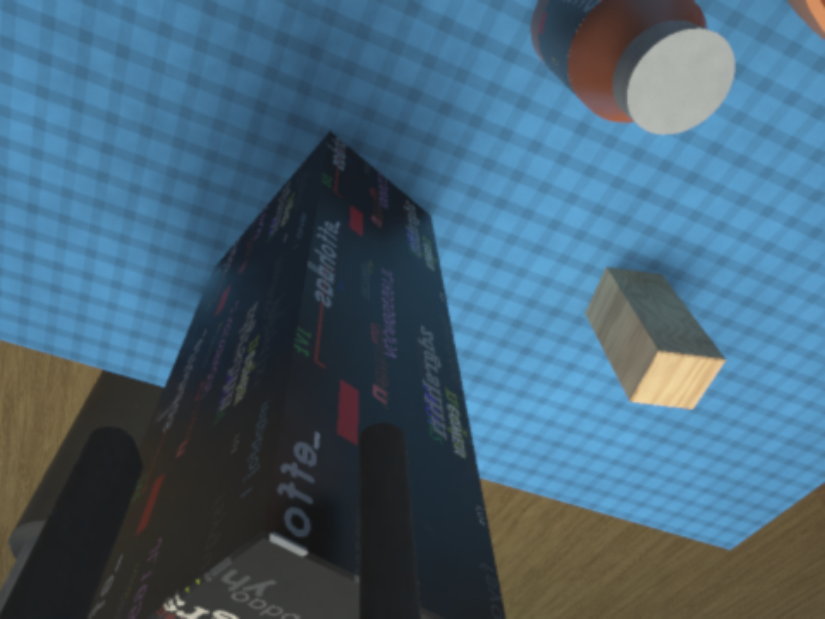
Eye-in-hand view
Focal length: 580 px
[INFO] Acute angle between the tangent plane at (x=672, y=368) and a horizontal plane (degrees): 0
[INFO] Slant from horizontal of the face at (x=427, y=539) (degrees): 90
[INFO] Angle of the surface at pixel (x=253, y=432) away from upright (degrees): 0
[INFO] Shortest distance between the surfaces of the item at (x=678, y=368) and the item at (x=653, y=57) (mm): 109
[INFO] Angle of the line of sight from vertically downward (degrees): 36
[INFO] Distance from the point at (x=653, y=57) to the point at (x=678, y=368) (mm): 156
